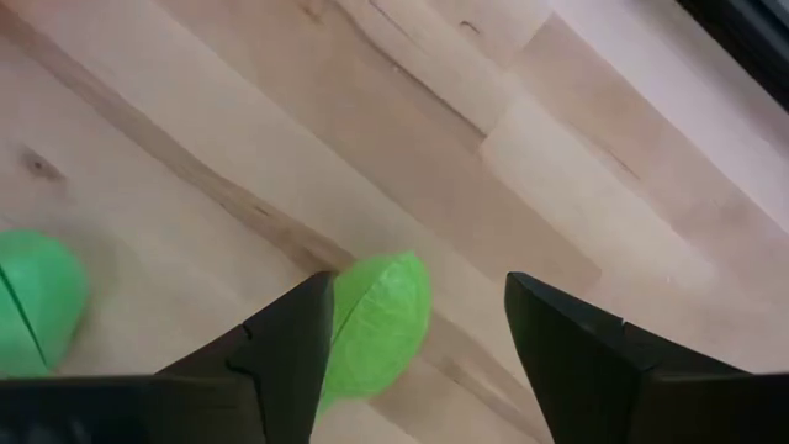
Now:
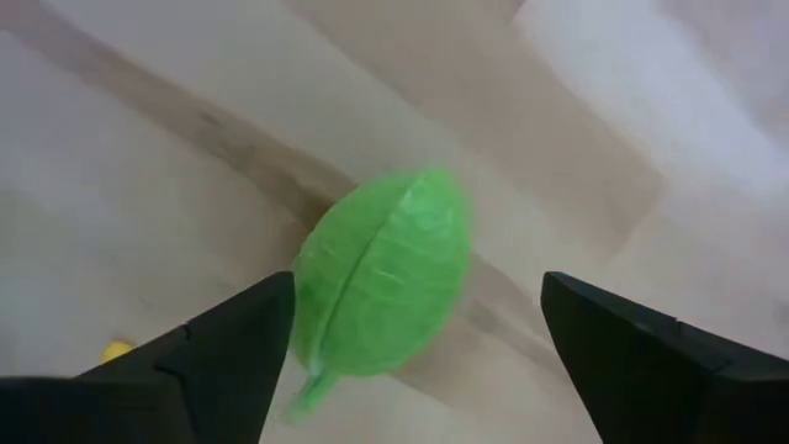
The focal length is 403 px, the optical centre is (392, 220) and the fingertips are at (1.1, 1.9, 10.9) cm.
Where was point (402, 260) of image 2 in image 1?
[378, 315]
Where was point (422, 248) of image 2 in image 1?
[391, 308]
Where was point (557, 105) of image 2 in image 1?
[511, 210]
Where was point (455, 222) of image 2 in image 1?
[417, 292]
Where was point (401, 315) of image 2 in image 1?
[376, 352]
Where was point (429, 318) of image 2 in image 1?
[397, 357]
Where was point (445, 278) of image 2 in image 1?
[407, 329]
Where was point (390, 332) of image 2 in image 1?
[368, 363]
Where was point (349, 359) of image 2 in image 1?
[340, 380]
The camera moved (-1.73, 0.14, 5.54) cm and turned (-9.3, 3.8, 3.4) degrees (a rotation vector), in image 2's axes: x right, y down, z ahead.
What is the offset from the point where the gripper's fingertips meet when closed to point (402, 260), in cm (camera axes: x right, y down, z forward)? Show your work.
In image 1: (378, 315)
Lens distortion: small
With the camera's turn undone = (378, 315) rotated by (9.3, -3.8, -3.4) degrees = (355, 250)
Shift in x = 355 - 402 = -47 px
Pixels from centre = 355 - 392 = -37 px
Depth = (focal length × move right - pixels from centre × move ahead) / shift = (403 × (-1.73) - (-37) × 5.54) / (-47) = (-697.19 - (-204.98)) / (-47) = -492.21 / (-47) = 10.5 cm
Right of the camera = (x - centre x) × depth / focal length = (402 - 392) × 10.5 / 403 = 0.3 cm
Down from the camera = (y - centre y) × depth / focal length = (260 - 220) × 10.5 / 403 = 1.0 cm
From the fingertips = (right, down, depth) - fingertips = (0.3, 1.0, 10.5) - (1.1, 1.9, 10.9) = (-0.8, -0.9, -0.4) cm
Would closing now pinch that exact spot? yes
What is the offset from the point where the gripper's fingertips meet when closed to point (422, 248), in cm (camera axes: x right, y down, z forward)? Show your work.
In image 1: (391, 308)
Lens distortion: small
With the camera's turn undone = (391, 308) rotated by (9.3, -3.8, -3.4) degrees = (368, 242)
Shift in x = 368 - 422 = -54 px
Pixels from centre = 368 - 392 = -24 px
Depth = (focal length × move right - pixels from centre × move ahead) / shift = (403 × (-1.73) - (-24) × 5.54) / (-54) = (-697.19 - (-132.96)) / (-54) = -564.23 / (-54) = 10.4 cm
Right of the camera = (x - centre x) × depth / focal length = (422 - 392) × 10.4 / 403 = 0.8 cm
Down from the camera = (y - centre y) × depth / focal length = (248 - 220) × 10.4 / 403 = 0.7 cm
From the fingertips = (right, down, depth) - fingertips = (0.8, 0.7, 10.4) - (1.1, 1.9, 10.9) = (-0.3, -1.2, -0.5) cm
Would closing now pinch that exact spot? maybe
